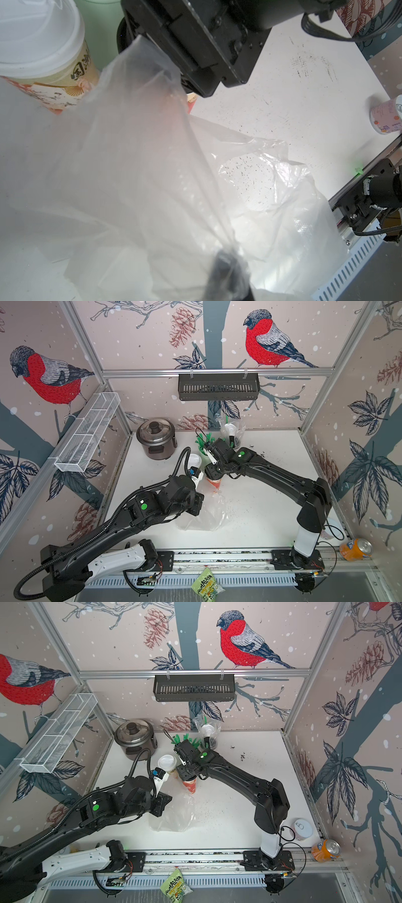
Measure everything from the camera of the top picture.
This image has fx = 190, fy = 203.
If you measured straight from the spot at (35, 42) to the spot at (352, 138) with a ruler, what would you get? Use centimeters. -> 55.4
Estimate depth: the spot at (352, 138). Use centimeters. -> 42.2
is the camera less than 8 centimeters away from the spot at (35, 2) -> no
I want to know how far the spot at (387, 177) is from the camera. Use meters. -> 0.342
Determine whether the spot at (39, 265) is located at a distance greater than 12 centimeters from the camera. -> yes
